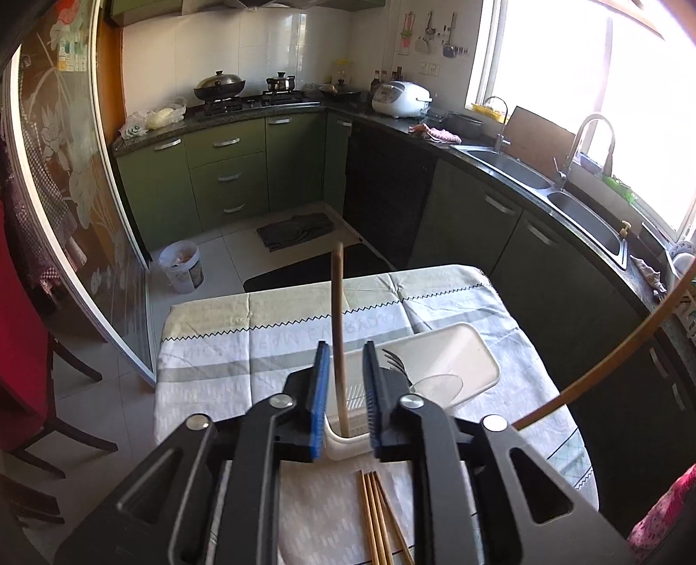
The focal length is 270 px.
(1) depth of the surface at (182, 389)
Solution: 0.293 metres
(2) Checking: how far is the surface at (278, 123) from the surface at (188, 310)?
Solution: 1.352 metres
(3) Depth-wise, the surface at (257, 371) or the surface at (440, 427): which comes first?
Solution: The surface at (440, 427)
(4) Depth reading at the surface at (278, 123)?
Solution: 1.324 metres
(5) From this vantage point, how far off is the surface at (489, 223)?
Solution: 0.844 metres
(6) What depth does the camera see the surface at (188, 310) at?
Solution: 0.383 metres
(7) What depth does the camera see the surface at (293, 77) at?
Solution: 1.376 metres
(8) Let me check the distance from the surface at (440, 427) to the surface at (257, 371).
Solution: 0.314 metres
